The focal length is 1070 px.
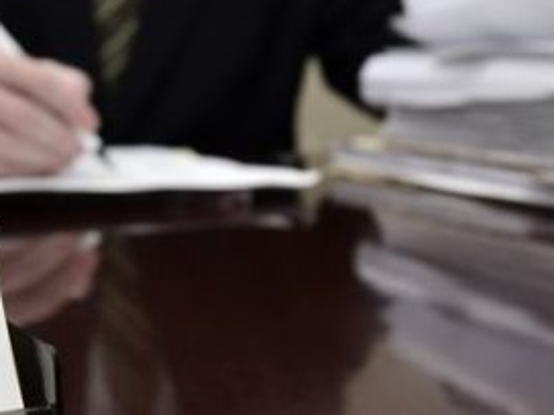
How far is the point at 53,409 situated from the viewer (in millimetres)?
242

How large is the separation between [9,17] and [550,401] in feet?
3.46

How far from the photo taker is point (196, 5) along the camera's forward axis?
129cm

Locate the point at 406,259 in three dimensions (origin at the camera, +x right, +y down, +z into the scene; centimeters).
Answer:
(7, 3, 55)

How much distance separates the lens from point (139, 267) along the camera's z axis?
526 millimetres

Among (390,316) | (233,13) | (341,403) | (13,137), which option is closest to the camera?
(341,403)

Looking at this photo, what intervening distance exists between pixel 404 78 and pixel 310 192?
0.48ft

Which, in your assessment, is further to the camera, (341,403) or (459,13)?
(459,13)

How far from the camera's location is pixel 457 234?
63cm

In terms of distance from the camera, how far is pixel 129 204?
0.74 metres

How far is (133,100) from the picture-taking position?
4.13ft

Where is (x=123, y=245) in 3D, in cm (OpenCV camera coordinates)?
(-8, 2, 59)

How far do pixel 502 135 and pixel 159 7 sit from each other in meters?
0.57

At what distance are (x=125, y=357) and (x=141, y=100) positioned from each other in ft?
3.05

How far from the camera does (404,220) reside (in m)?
0.68

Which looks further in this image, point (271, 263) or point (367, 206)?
point (367, 206)

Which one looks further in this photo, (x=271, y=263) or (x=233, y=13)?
(x=233, y=13)

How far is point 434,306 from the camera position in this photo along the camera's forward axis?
44 centimetres

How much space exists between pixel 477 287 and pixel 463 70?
0.38 m

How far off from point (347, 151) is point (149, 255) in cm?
43

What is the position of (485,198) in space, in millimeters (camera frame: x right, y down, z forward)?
(149, -5, 784)

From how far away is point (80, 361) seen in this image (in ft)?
1.15

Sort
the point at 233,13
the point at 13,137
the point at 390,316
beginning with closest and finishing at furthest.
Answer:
the point at 390,316, the point at 13,137, the point at 233,13
